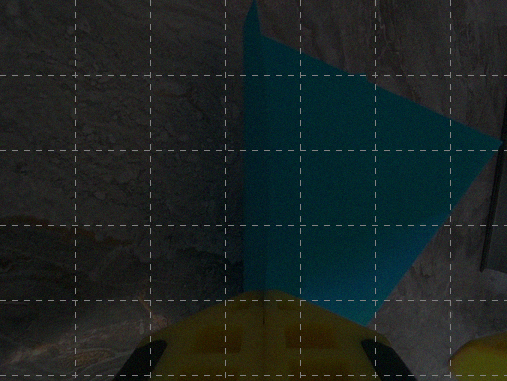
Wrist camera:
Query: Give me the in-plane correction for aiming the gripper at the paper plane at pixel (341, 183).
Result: Adjust 29 millimetres to the right and 25 millimetres up.
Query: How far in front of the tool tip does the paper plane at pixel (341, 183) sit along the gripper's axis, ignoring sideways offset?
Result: That'd be 37 millimetres.
